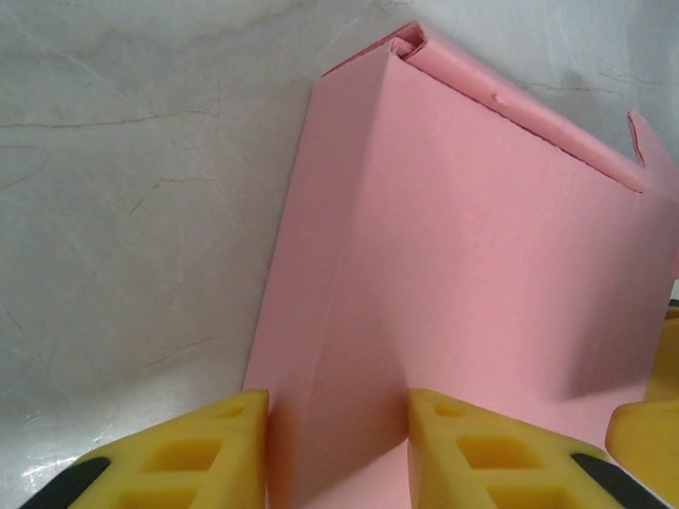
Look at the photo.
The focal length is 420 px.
What's the remaining forward stroke to the paper box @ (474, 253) in inches? Answer in JSON.
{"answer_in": 0.8}
Where is the paper box vertically relative to where my hand is pointing, in the wrist camera image in inches? Answer in JSON. Count down as positive.
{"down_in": -1.2}
Which way is the paper box from the gripper, left or right? Answer in JSON.
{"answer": "right"}
